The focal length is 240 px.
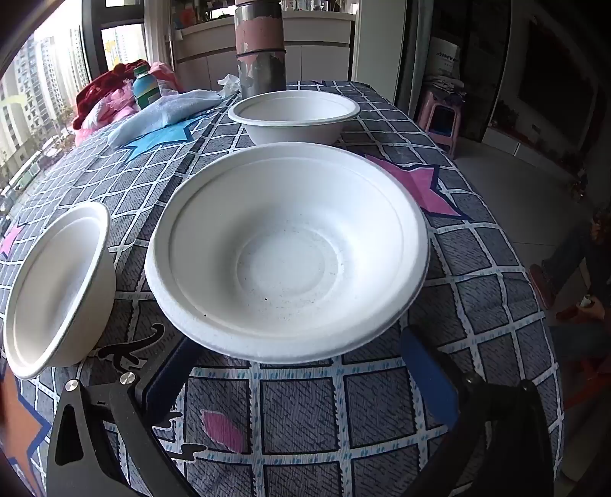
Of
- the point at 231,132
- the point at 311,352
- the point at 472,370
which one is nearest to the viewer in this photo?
the point at 311,352

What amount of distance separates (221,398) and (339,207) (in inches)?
4.82

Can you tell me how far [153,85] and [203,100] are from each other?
0.427 ft

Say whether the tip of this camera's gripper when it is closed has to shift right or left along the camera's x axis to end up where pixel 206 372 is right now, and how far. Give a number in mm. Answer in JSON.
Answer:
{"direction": "left", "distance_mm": 46}

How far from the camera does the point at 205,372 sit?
100 mm

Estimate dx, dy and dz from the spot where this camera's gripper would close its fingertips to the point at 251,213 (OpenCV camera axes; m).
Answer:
(-0.029, -0.064, 0.010)

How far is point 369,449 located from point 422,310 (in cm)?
7.9

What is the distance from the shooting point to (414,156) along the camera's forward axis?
20.7 centimetres

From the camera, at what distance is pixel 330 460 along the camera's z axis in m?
0.08

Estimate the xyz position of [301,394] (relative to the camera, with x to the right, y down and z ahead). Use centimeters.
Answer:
(0.1, 6.2, 9.6)

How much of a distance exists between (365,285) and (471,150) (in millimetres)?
2290

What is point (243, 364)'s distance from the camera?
0.10m

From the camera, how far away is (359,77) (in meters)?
1.22

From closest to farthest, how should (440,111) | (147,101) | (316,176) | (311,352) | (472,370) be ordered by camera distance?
1. (311,352)
2. (472,370)
3. (316,176)
4. (147,101)
5. (440,111)

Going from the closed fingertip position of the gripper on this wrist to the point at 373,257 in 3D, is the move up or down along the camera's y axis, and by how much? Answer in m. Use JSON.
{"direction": "up", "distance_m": 0.036}

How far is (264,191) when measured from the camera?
14.1 centimetres

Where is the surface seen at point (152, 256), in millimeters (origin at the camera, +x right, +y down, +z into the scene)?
(-64, -2, 88)

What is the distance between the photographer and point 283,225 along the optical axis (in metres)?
0.15

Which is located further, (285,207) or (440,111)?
(440,111)

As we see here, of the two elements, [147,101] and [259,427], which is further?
[147,101]

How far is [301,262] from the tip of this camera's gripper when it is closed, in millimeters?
34

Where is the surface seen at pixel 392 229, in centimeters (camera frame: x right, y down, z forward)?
(4.5, -1.5, 10.7)

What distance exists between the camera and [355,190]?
130 mm

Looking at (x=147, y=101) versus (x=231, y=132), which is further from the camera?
(x=147, y=101)

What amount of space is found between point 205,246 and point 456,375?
0.13 metres

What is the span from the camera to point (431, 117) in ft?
3.96

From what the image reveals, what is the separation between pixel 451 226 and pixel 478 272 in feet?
0.14
